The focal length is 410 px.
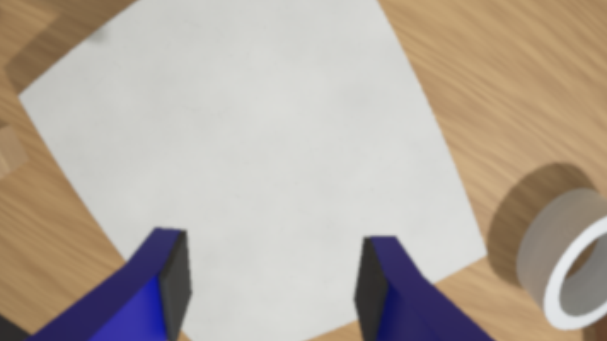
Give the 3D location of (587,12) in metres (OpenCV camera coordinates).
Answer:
(0.206, -0.107, 0.226)

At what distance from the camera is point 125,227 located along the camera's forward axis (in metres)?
0.234

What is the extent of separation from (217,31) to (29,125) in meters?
0.162

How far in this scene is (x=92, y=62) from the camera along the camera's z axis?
0.199m

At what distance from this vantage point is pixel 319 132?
217mm

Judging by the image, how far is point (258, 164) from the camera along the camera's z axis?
0.222 meters

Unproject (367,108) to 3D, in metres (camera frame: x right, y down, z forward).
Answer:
(0.034, -0.033, 0.213)

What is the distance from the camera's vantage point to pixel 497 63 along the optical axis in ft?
0.782

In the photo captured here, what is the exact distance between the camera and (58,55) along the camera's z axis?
227mm

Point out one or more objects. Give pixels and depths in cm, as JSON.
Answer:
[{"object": "box", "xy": [258, 135], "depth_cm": 21.6}]

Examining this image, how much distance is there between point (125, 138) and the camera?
215 millimetres

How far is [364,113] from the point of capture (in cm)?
21.4

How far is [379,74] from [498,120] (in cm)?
10.3
